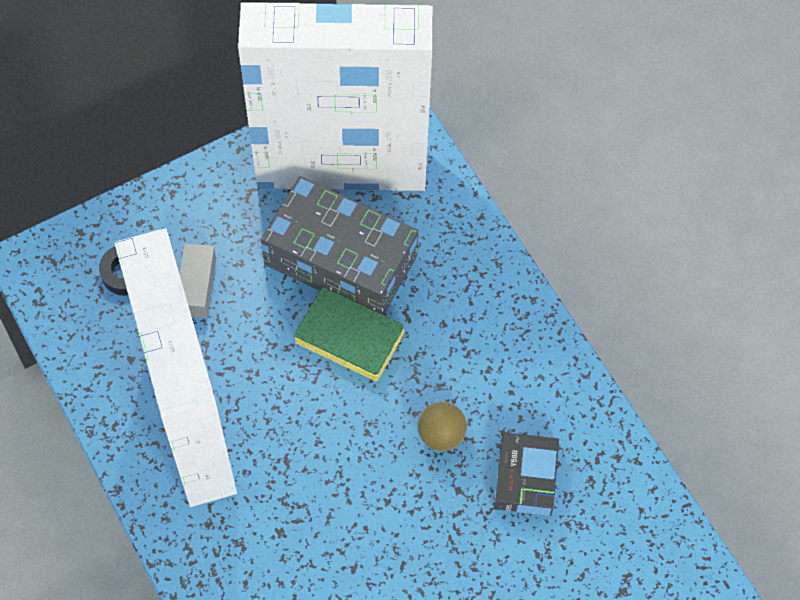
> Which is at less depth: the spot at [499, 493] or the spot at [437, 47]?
the spot at [499, 493]
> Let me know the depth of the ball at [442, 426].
~1.89m
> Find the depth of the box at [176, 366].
~1.67m
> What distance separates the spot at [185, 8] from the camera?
~2.17m
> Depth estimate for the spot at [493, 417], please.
~1.95m
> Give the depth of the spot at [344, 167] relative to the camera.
~2.03m
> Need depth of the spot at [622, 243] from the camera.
~2.87m
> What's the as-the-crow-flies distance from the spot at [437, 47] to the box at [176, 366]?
~1.50m
